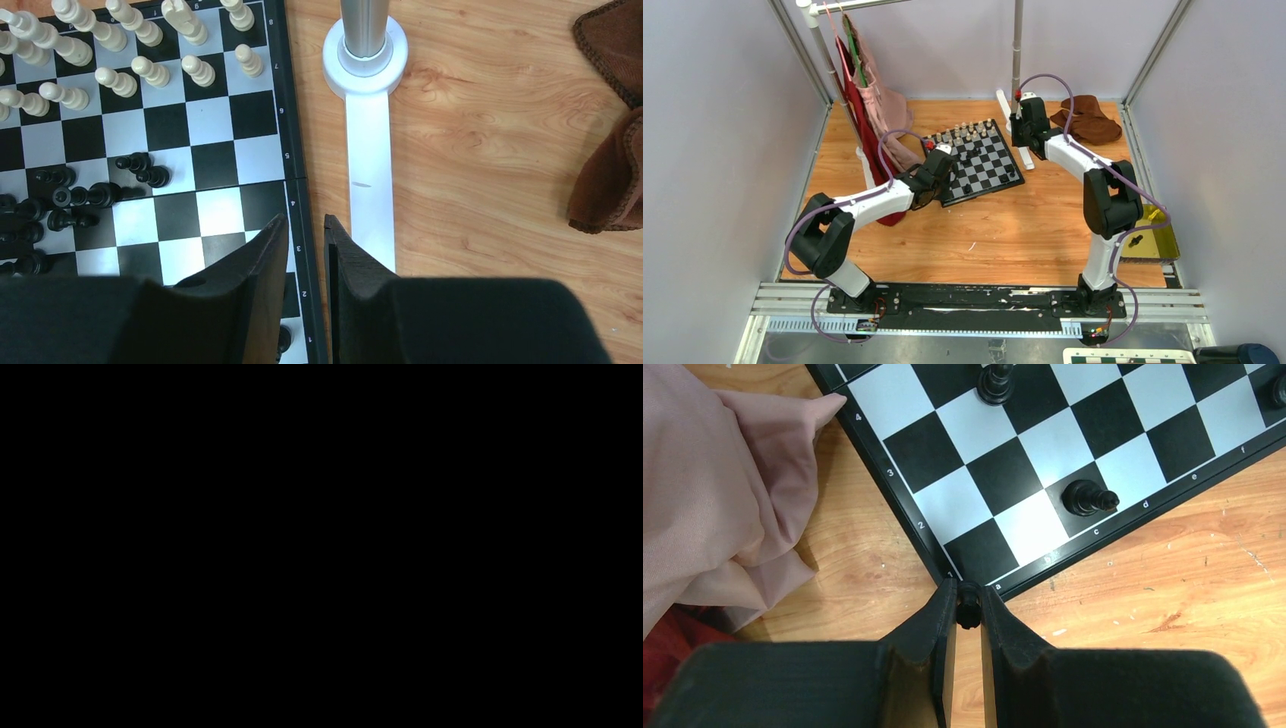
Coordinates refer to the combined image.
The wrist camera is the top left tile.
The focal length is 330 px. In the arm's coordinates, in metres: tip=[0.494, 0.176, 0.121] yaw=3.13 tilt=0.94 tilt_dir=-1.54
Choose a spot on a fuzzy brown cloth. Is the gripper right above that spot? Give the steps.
Fuzzy brown cloth: at (609, 180)
Where the gripper would land: (316, 216)
Offset right in the image ≈ 0.195 m
Offset up in the image ≈ 0.025 m
Image right, in the arm's axes = (cos(yaw), sin(yaw)) = (cos(3.13), sin(3.13)) = (-1.000, 0.012)
Image up, in the arm's axes = (-sin(yaw), cos(yaw)) = (-0.012, -1.000)
Move = offset right × image right + offset up × image up = 0.195 × (-1.000, 0.012) + 0.025 × (-0.012, -1.000) = (-0.195, -0.023) m
Target = tip + move = (0.494, 0.176) + (-0.195, -0.023) = (0.299, 0.153) m
Length of the move = √((-0.195)² + (-0.023)²) = 0.196 m
Lined up (within 0.02 m)? 0.196 ≥ 0.02, so no
